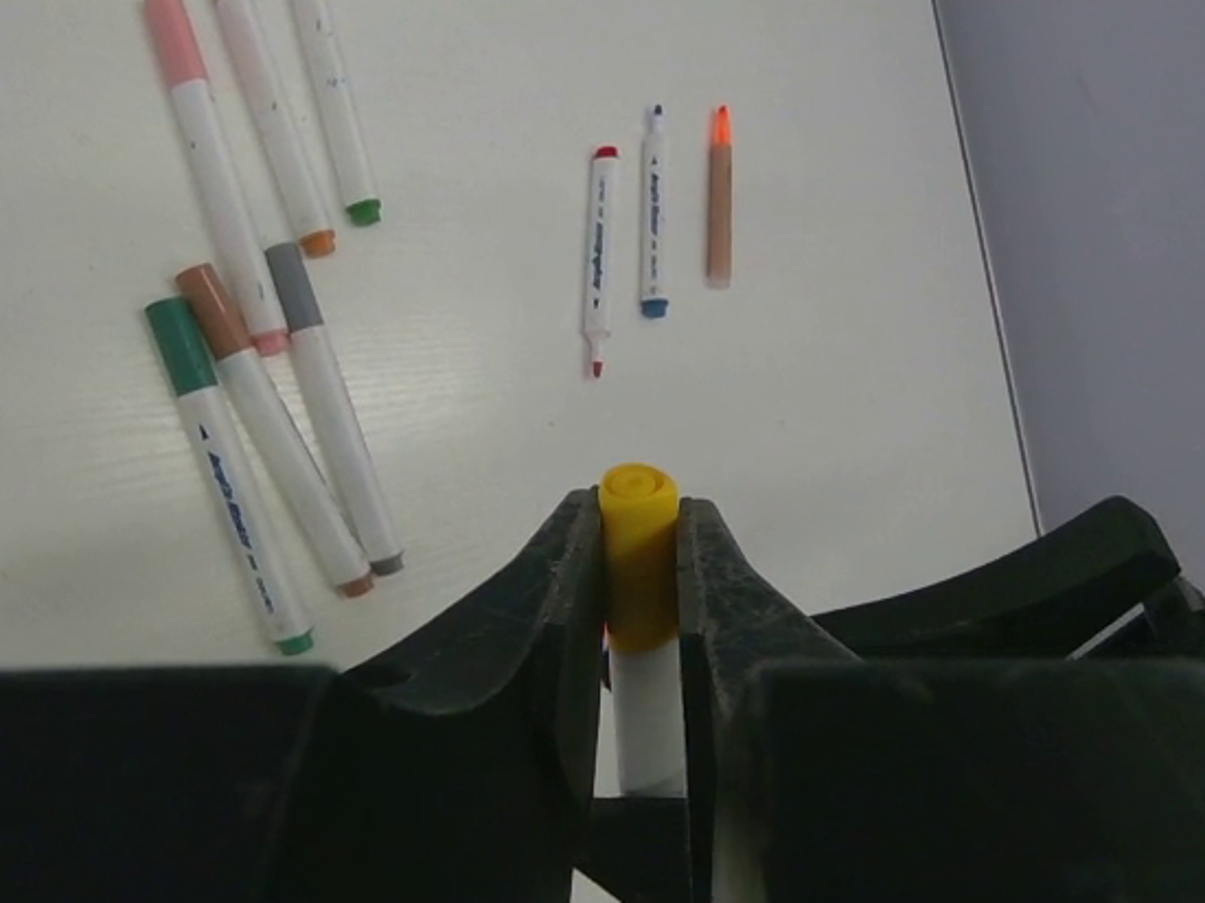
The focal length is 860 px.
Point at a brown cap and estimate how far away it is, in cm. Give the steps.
Location: (200, 283)
Opposite edges: (192, 269), (236, 352)
Apparent span = √((236 - 192)² + (352 - 269)²) = 94 px
Real span ≈ 2.9 cm
Depth = focal length · real span / apparent span = 860 · 2.9 / 94 = 26.5 cm
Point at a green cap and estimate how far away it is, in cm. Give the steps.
Location: (171, 318)
Opposite edges: (164, 300), (198, 388)
Apparent span = √((198 - 164)² + (388 - 300)²) = 94 px
Real span ≈ 2.9 cm
Depth = focal length · real span / apparent span = 860 · 2.9 / 94 = 26.5 cm
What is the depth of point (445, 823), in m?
0.055
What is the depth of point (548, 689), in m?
0.078
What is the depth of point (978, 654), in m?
0.177
